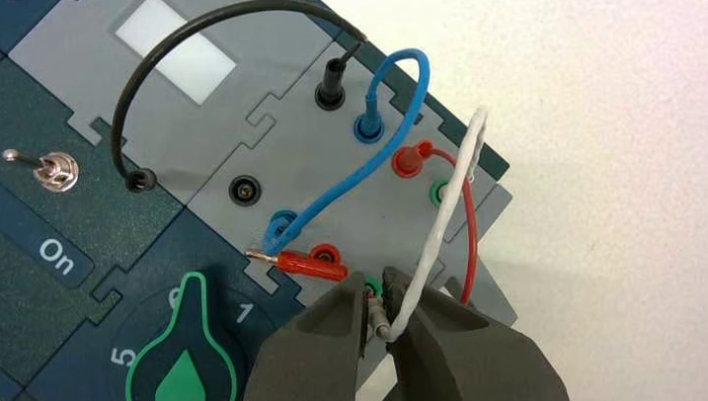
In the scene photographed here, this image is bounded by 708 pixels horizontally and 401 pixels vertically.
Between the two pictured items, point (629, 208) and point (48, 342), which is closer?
point (48, 342)

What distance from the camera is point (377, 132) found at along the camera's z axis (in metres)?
0.19

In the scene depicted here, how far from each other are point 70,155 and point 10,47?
0.173 feet

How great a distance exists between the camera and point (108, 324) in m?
0.17

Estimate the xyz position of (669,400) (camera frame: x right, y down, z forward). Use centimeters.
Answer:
(21.7, 13.7, 28.4)

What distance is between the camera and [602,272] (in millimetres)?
286

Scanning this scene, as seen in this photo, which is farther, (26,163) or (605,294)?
(605,294)

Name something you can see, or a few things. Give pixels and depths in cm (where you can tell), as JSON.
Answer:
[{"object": "white wire", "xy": [438, 230]}, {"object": "red plug", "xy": [310, 266], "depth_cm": 17.4}]

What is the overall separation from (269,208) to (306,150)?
0.03 m

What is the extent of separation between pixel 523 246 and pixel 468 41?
14.4cm

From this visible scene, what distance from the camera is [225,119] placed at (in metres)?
0.18

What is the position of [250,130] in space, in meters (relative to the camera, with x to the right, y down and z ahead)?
(-0.046, -0.031, 0.185)

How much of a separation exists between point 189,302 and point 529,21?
0.921 feet

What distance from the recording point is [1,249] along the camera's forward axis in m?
0.17

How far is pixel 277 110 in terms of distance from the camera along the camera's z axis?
0.19 m

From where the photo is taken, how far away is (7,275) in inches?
6.80

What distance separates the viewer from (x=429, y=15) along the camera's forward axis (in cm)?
28.6
